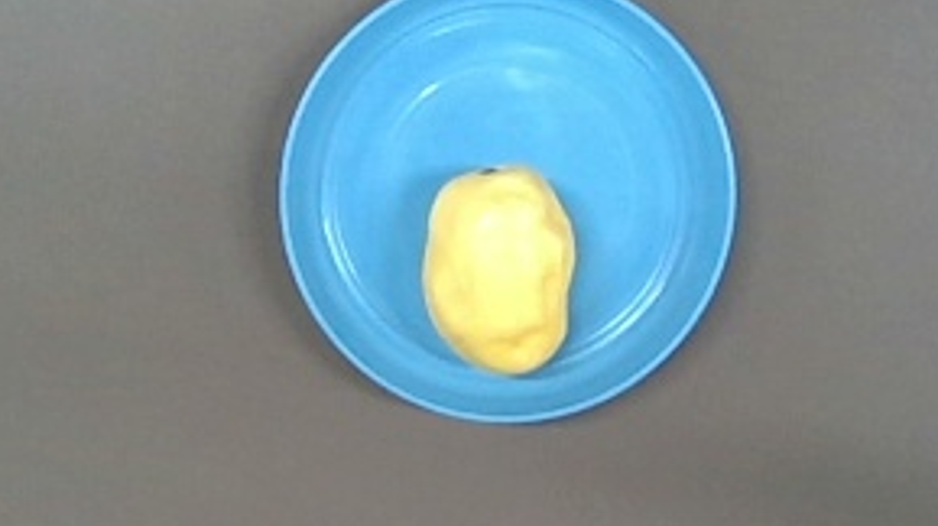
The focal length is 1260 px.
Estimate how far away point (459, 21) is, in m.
0.551
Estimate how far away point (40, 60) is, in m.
0.564
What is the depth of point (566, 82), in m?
0.558
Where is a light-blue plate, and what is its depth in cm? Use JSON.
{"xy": [485, 69], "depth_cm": 55.8}
